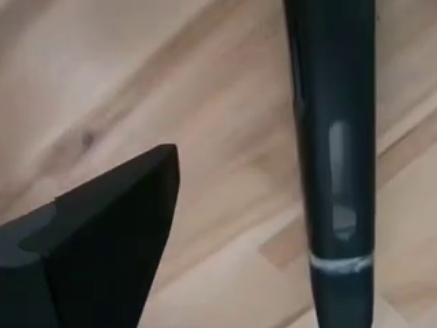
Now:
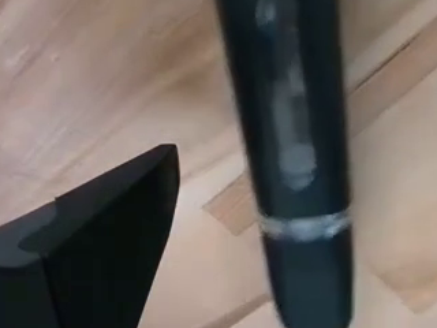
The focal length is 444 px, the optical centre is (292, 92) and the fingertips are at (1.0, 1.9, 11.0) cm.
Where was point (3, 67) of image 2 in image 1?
[124, 154]
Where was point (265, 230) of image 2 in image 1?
[314, 267]
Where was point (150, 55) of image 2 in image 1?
[232, 143]
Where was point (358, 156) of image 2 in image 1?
[380, 204]
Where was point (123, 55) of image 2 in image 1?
[213, 142]
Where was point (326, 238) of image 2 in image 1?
[361, 271]
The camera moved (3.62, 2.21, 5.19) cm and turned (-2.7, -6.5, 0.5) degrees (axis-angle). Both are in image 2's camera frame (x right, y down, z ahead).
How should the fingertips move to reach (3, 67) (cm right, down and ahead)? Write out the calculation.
In image 1: (124, 154)
Lens distortion: small
Corrected for the turn = (124, 154) rotated by (2.7, 6.5, -0.5) degrees = (181, 132)
Disparity in x = 181 - 3 = 178 px
Pixels from centre = 181 - 292 = -111 px
Depth = (focal length * move right - pixels from centre * move ahead) / disparity = (444 * 3.62 - (-111) * 5.19) / 178 = (1607.28 - (-576.09)) / 178 = 2183.37 / 178 = 12.3 cm
Right of the camera = (x - centre x) * depth / focal length = (3 - 292) * 12.3 / 444 = -8.0 cm
Down from the camera = (y - centre y) * depth / focal length = (67 - 92) * 12.3 / 444 = -0.7 cm
Offset = (right, down, depth) - fingertips = (-8.0, -0.7, 12.3) - (1.0, 1.9, 11.0) = (-9.0, -2.6, 1.3) cm
Would the fingertips close on that exact spot? no
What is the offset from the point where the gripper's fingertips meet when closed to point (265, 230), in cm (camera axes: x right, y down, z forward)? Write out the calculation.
In image 1: (314, 267)
Lens distortion: small
Corrected for the turn = (314, 267) rotated by (2.7, 6.5, -0.5) degrees = (366, 245)
Disparity in x = 366 - 265 = 101 px
Pixels from centre = 366 - 292 = 74 px
Depth = (focal length * move right - pixels from centre * move ahead) / disparity = (444 * 3.62 - 74 * 5.19) / 101 = (1607.28 - 384.06) / 101 = 1223.22 / 101 = 12.1 cm
Right of the camera = (x - centre x) * depth / focal length = (265 - 292) * 12.1 / 444 = -0.7 cm
Down from the camera = (y - centre y) * depth / focal length = (230 - 92) * 12.1 / 444 = 3.8 cm
Offset = (right, down, depth) - fingertips = (-0.7, 3.8, 12.1) - (1.0, 1.9, 11.0) = (-1.7, 1.9, 1.1) cm
Would the fingertips close on that exact spot? no
